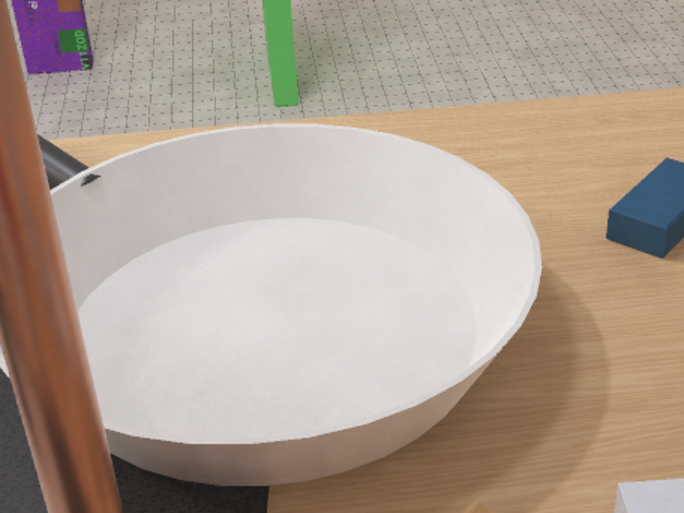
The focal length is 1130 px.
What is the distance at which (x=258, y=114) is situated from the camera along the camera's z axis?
2.12 meters

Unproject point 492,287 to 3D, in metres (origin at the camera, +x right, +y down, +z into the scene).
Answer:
(0.069, 0.014, 0.510)

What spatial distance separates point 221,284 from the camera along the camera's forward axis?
547 mm

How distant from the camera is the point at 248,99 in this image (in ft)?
7.13

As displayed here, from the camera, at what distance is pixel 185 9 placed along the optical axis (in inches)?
100.73

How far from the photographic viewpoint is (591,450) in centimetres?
44.8

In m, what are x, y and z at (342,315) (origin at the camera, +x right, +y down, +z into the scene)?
(0.001, 0.027, 0.521)

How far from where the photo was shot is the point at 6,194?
0.27 m

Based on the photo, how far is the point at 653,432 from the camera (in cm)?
45.5

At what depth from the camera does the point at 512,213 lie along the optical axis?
0.52 meters

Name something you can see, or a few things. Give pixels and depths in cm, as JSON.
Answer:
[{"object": "pan", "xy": [275, 290], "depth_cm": 54.1}]
